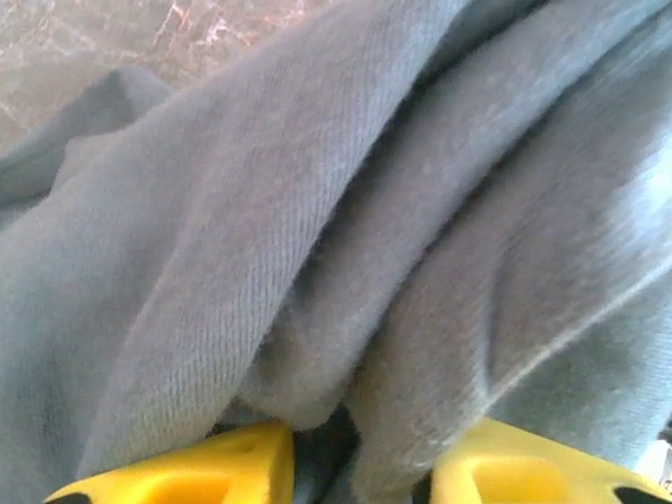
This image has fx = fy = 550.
Input: How much distance separates the camera from the t-shirt at (392, 213), in mm? Format: JSON
Output: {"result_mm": 67}
Input: Tell me the distance from the camera to the spot at pixel (529, 444). In mm, please. Format: JSON
Output: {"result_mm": 75}
Input: Give me the range from the camera to the spot at pixel (299, 353). In mm, please. Format: JSON
Output: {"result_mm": 72}
Input: depth of the spot at pixel (152, 332)
In mm, please. Format: JSON
Output: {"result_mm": 74}
Input: The spot at pixel (507, 15) — depth, in mm? Format: JSON
Output: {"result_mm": 63}
Input: i need the depth for the spot at pixel (250, 315)
In mm, please. Format: JSON
Output: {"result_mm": 69}
Input: Along the viewing direction, how far away is the spot at pixel (436, 78), in mm? Format: JSON
Output: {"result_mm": 67}
